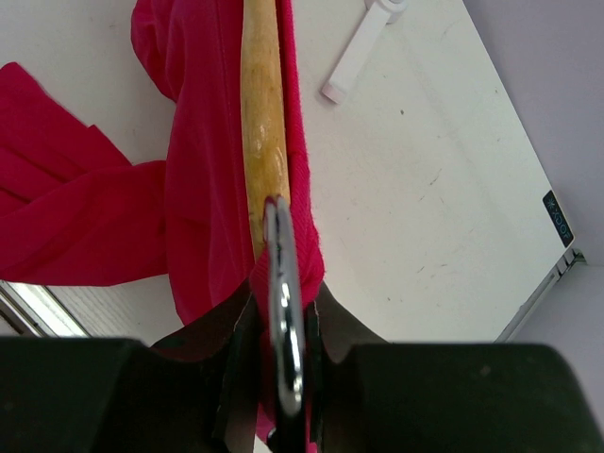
Find the distance between the surface at x=407, y=211 and the camera. Maybe 531mm.
Find the distance between the surface at x=539, y=293 and the camera. Maybe 669mm.
Find the distance between the surface at x=444, y=25 and the camera. Maybe 568mm.
Find the distance between the surface at x=450, y=78 and the camera. Maybe 571mm.
Find the distance between the surface at x=450, y=142 and the camera. Maybe 567mm.
Find the distance between the surface at x=161, y=263 and the camera. Maybe 371mm.
